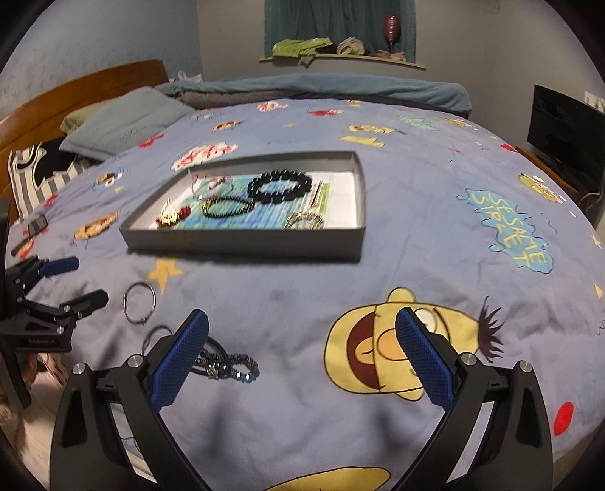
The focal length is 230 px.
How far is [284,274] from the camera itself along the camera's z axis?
19.7 cm

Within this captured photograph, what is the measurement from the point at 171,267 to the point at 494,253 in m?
0.35

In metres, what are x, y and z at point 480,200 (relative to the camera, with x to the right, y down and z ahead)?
(0.264, -0.070, 0.259)

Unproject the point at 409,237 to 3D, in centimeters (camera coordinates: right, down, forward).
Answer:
(11.0, -1.0, 21.5)

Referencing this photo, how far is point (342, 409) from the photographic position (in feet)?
0.44

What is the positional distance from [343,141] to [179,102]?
1.14 m

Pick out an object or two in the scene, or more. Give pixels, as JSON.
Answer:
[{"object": "dark beaded bracelet", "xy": [227, 366]}]

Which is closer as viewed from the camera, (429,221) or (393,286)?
(393,286)

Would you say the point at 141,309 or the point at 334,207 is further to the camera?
the point at 334,207

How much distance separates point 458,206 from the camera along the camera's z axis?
0.834ft

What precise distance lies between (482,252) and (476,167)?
0.28 metres

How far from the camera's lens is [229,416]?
134 millimetres

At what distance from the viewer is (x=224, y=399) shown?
0.473 feet

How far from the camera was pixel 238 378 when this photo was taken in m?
0.16

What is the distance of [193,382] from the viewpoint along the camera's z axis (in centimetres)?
15.4

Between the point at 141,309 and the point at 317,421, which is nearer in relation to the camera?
the point at 317,421

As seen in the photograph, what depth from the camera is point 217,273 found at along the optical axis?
0.21 m

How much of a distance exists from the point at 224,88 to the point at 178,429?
4.644ft
